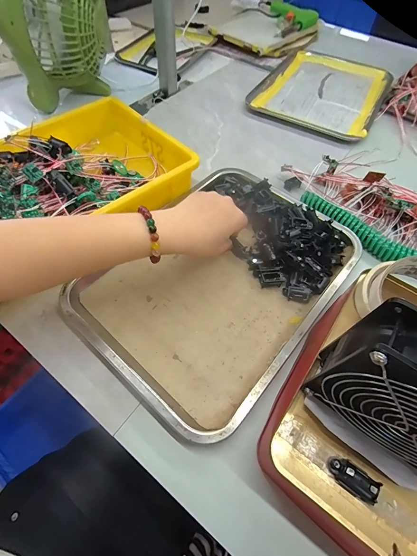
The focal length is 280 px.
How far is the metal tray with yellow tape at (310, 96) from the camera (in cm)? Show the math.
Endpoints: (261, 81), (375, 119)
Real size: about 27.8 cm
Size in pixels = sqrt((375 - 261)^2 + (119 - 81)^2) = 120 px
Distance = focal length * real size / size in pixels = 280 * 27.8 / 120 = 64.9 cm
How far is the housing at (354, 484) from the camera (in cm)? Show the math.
Endpoints: (327, 461), (378, 497)
Real size: about 4.7 cm
Size in pixels = sqrt((378 - 327)^2 + (497 - 461)^2) = 62 px
Distance = focal length * real size / size in pixels = 280 * 4.7 / 62 = 21.2 cm
